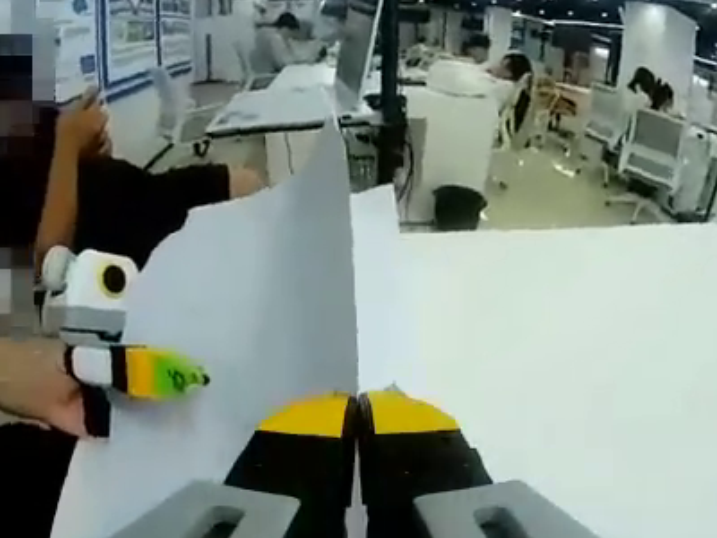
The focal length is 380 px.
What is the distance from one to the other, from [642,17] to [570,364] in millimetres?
5430

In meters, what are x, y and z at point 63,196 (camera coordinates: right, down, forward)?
(-0.619, -0.131, 0.604)

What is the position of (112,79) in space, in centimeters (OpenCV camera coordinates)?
(-167.4, -121.6, 190.5)

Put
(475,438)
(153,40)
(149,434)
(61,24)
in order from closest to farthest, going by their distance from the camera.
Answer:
(149,434) → (475,438) → (61,24) → (153,40)

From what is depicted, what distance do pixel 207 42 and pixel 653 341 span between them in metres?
4.39

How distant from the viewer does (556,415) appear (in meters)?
0.28

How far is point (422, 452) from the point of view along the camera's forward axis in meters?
0.08

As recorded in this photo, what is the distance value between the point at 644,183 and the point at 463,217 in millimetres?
1847

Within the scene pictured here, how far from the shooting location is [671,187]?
73.79 inches

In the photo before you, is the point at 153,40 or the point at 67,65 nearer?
the point at 67,65

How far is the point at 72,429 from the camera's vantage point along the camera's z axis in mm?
216

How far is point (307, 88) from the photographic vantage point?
30.59 inches

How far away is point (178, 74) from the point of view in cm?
306.1

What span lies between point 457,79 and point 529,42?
348.8 centimetres

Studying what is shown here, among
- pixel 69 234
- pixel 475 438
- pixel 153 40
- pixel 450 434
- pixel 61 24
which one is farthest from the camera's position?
pixel 153 40

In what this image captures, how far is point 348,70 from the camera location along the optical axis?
2.110 feet

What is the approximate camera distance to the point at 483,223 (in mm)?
2170

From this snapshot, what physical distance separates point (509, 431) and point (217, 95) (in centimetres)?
375.8

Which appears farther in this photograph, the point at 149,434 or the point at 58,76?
the point at 58,76

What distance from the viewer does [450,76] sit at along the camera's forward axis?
67.73 inches

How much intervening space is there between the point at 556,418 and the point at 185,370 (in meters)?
0.29

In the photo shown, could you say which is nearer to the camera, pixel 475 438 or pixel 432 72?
pixel 475 438

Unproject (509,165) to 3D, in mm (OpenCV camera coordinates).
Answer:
(1339, -880, 3047)
